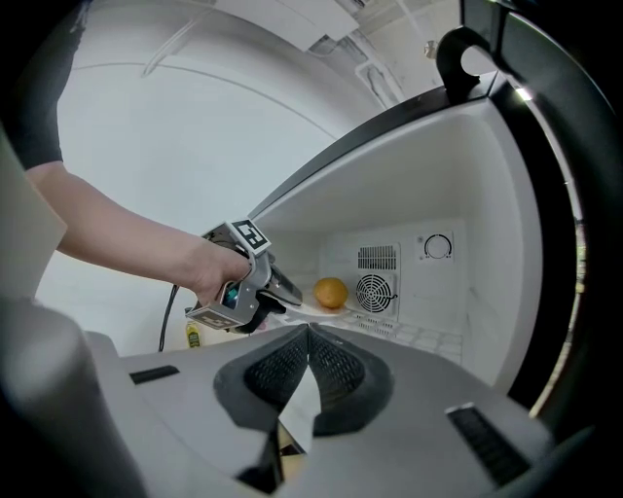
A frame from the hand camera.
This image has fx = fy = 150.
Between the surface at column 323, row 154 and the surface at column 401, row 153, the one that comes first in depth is the surface at column 401, row 153.
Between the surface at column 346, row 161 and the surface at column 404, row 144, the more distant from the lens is the surface at column 346, row 161.
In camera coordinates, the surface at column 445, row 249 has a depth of 18.5 cm.
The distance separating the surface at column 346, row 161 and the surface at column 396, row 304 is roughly 25.7 cm.
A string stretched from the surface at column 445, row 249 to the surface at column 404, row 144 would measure 20.0 cm.
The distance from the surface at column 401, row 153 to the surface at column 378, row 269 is 24.0 cm.
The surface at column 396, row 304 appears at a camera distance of 24.2 cm.
